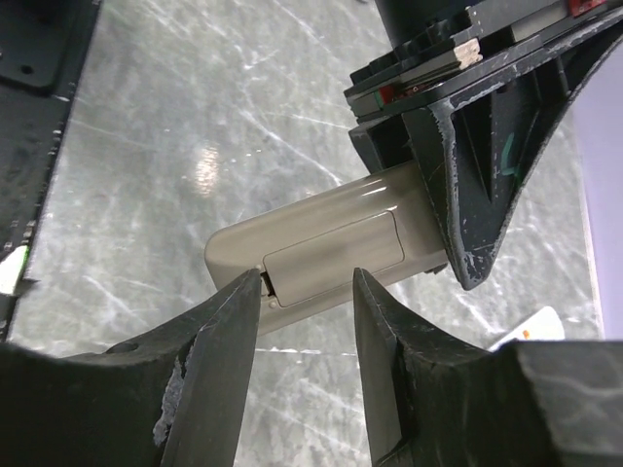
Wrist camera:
Query: depth check: pixel (511,293) beyond the remote control near (331,244)? Return a boolean.
Result: true
Query: Please compute the straight-line distance between the remote control near (331,244) and pixel (511,293). Roughly is fine.
Result: approximately 41 centimetres
Query: Camera distance of pixel (394,45)? Roughly is fine.
Result: approximately 16 centimetres
Query: checking depth order, pixel (506,87) or pixel (143,273) nearer the camera?
Result: pixel (506,87)
Query: I'm wondering how far pixel (184,432) is from pixel (71,256). Roughly is fine.
Result: approximately 22 centimetres
Query: what depth is pixel (214,47) at
Roughly is fine.
Result: approximately 33 centimetres
Query: What is the distance between pixel (214,47) and pixel (143,273), measured point to point? Roughly is fine.
Result: approximately 20 centimetres
Query: Pixel (71,256): more than 10 centimetres from the lens or not? Return a boolean.
Result: true
